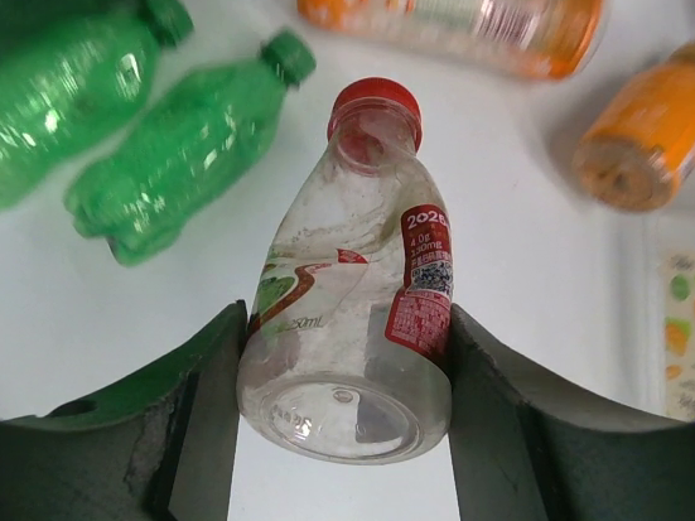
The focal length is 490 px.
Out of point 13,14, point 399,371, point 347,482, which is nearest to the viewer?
point 399,371

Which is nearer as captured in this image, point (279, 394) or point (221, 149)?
point (279, 394)

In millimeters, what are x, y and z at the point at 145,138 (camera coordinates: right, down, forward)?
(-107, -65, 260)

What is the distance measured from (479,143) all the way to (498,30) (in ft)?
0.247

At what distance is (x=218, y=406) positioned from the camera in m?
0.105

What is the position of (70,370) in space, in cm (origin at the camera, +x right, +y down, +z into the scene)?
(-17.5, 6.9, 31.0)

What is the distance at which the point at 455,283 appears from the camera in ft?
1.103

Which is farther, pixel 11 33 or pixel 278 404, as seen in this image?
pixel 11 33

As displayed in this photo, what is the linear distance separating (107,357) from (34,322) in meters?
0.049

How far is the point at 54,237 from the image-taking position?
0.305m

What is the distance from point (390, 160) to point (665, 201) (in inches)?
8.75

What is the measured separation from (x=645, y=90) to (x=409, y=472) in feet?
0.938

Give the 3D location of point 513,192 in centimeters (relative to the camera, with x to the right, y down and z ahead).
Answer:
(11.5, -4.7, 33.7)

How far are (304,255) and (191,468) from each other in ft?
0.197

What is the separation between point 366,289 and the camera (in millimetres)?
122

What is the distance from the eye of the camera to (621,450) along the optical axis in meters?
0.047

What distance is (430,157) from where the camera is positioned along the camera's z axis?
0.329 meters

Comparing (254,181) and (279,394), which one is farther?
(254,181)

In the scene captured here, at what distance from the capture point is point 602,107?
1.119 feet

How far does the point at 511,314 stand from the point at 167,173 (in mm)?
240

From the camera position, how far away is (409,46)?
324 mm

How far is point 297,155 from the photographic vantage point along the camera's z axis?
0.319 metres

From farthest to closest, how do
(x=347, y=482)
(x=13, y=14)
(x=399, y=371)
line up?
(x=347, y=482)
(x=13, y=14)
(x=399, y=371)
